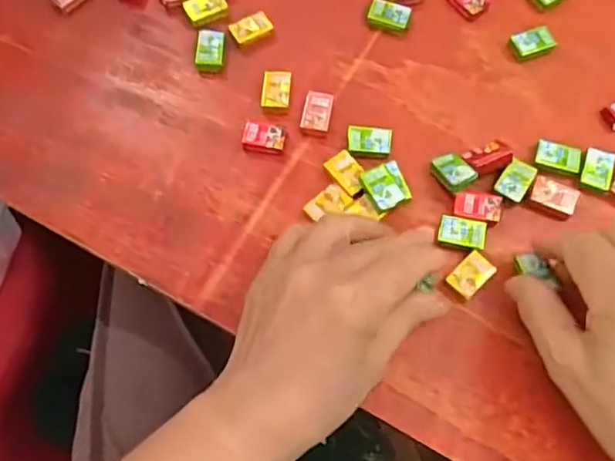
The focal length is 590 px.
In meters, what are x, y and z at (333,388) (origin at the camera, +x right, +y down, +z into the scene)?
(0.012, 0.070, 0.259)

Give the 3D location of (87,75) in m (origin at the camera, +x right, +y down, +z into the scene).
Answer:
(-0.138, -0.097, 0.369)

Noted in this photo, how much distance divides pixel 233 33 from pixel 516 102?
0.182 metres

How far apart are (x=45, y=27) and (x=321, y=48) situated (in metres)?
0.178

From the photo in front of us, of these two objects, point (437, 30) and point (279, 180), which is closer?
point (279, 180)

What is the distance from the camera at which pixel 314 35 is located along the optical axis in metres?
0.378

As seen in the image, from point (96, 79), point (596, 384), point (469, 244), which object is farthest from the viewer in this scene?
point (96, 79)

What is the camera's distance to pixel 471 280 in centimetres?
31.9

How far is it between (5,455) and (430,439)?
0.536 m

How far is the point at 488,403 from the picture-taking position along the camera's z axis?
0.999ft

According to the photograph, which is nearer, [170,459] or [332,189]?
[170,459]

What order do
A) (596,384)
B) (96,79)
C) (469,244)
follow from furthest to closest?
(96,79) > (469,244) > (596,384)

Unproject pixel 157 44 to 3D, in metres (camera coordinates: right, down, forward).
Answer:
(-0.097, -0.120, 0.378)

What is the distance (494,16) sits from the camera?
0.383 meters

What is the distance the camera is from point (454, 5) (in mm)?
383

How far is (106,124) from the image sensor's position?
36.0 cm

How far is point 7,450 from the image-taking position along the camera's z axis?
63.8 cm

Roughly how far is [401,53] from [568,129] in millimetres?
113

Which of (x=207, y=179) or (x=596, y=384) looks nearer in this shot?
(x=596, y=384)

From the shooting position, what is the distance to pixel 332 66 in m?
0.371

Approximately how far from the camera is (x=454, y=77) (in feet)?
1.216

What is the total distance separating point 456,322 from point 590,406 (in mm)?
83

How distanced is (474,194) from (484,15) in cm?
13.1
